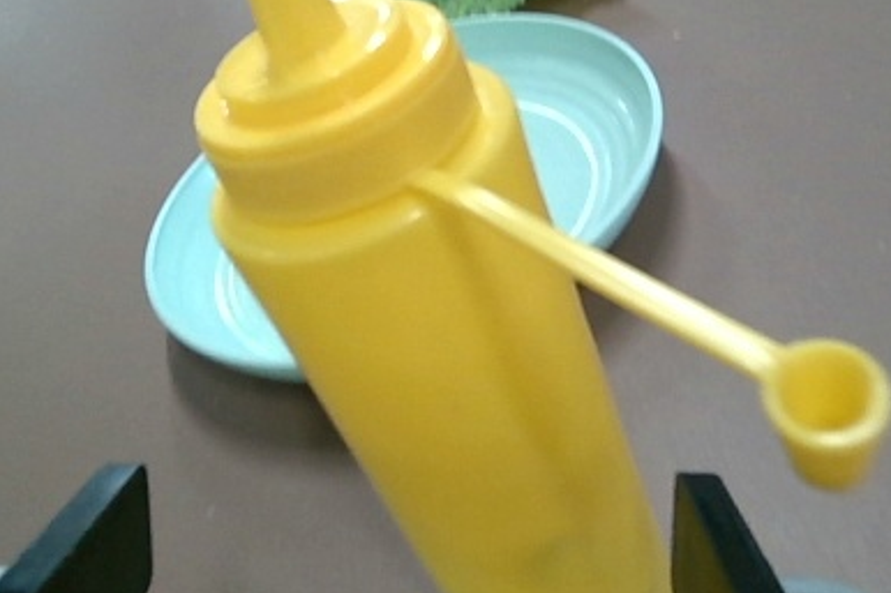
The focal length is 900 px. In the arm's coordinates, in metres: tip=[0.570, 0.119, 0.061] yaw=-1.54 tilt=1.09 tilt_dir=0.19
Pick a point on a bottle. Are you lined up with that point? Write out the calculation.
Bottle: pixel (428, 391)
Where the gripper would land, going straight down: (419, 490)
Gap right in the picture ≈ 0.017 m
Gap up in the picture ≈ -0.016 m (measured in the arm's xy plane; from this camera angle, the point appears above the landing spot)
Picture right, in the arm's axes = (cos(yaw), sin(yaw)) = (cos(-1.54), sin(-1.54)) = (0.031, -1.000)
Picture up, in the arm's axes = (-sin(yaw), cos(yaw)) = (1.000, 0.031)
Move = gap right × picture right + gap up × picture up = 0.017 × (0.031, -1.000) + (-0.016) × (1.000, 0.031) = (-0.015, -0.017) m
Target = tip + move = (0.570, 0.119) + (-0.015, -0.017) = (0.555, 0.102) m
Length of the move = √((-0.015)² + (-0.017)²) = 0.023 m
Lined up (within 0.02 m)? 0.023 ≥ 0.02, so no
